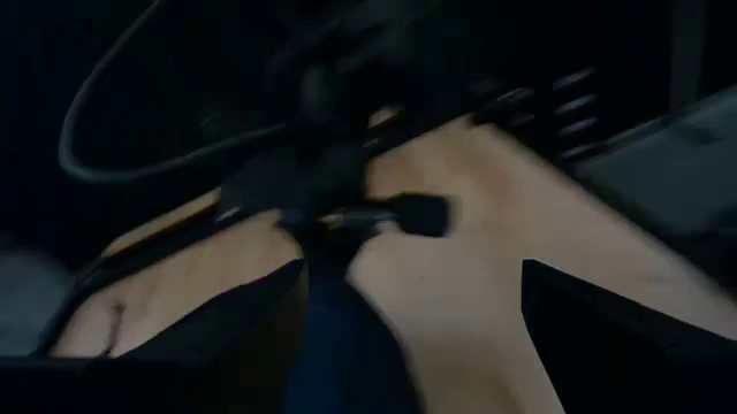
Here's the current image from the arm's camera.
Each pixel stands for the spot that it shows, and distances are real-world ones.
the point at (501,213) / the point at (665,262) distance: 0.152 m.
depth at the point at (439,261): 0.400 m.
the point at (461,327) to the point at (645,228) straight line: 0.187 m.
